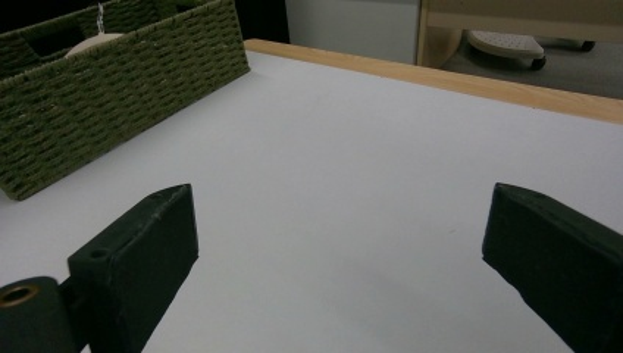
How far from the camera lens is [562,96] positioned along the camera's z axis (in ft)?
1.366

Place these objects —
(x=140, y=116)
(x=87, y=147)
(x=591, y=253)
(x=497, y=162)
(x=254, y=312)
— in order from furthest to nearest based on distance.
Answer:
(x=140, y=116) → (x=87, y=147) → (x=497, y=162) → (x=254, y=312) → (x=591, y=253)

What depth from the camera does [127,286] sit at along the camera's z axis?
0.206ft

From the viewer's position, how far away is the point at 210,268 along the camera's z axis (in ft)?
0.873

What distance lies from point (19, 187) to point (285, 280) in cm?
33.4

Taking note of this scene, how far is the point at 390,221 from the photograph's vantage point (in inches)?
11.00

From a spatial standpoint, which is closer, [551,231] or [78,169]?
[551,231]

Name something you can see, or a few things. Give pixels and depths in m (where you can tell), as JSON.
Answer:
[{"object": "basket", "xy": [110, 72], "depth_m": 0.389}, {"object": "hanger", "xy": [91, 43]}]

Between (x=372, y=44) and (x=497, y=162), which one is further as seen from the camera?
(x=372, y=44)

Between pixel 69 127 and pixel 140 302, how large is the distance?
0.405m

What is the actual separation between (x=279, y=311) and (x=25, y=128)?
343 mm

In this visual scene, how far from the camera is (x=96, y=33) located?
1.878ft

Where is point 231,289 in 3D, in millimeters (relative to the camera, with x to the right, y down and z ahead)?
(-62, 88, 249)

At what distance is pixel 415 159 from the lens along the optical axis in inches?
13.14

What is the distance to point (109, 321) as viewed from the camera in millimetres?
61

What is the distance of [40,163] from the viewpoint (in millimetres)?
365

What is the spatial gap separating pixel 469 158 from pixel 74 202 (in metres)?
0.428

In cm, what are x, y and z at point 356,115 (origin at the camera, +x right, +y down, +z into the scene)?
(5.9, -7.8, 41.1)
